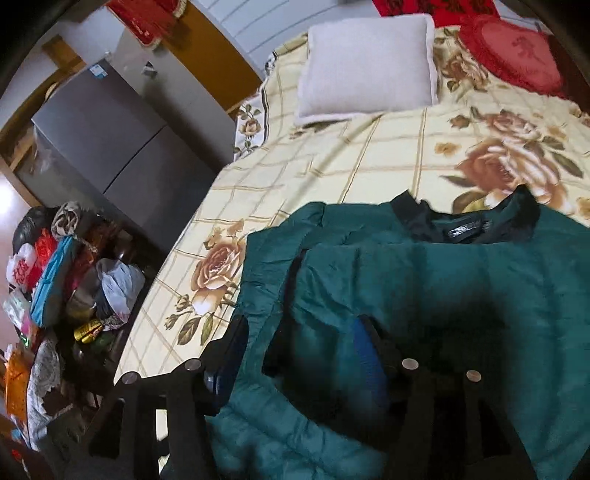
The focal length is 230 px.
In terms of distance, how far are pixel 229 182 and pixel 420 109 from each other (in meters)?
0.497

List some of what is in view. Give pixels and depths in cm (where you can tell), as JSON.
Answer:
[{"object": "pillow", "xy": [369, 63]}, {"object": "teal quilted jacket", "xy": [424, 281], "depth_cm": 13.1}]

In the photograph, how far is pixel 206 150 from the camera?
142.2 cm

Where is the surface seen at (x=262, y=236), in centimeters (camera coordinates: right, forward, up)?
(-4.1, 27.1, 3.2)

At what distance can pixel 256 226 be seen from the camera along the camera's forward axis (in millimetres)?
406

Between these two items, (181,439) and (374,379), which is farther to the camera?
(374,379)

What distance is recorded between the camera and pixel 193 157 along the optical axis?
3.720 feet

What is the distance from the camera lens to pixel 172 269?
0.522 metres

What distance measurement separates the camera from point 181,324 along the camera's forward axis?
374mm

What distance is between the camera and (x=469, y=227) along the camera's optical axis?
16.6 cm

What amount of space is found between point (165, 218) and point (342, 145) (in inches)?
40.79

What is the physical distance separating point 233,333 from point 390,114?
52.8 centimetres

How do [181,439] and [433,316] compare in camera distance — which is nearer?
[181,439]

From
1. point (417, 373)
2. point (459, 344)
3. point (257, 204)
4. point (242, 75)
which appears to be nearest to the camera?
point (417, 373)

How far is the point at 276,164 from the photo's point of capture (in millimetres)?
521

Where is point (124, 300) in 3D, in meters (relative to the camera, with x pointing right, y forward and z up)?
(-0.848, 0.872, -0.186)

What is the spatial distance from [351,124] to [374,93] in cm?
11.2

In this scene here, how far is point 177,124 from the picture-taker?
1.223 meters
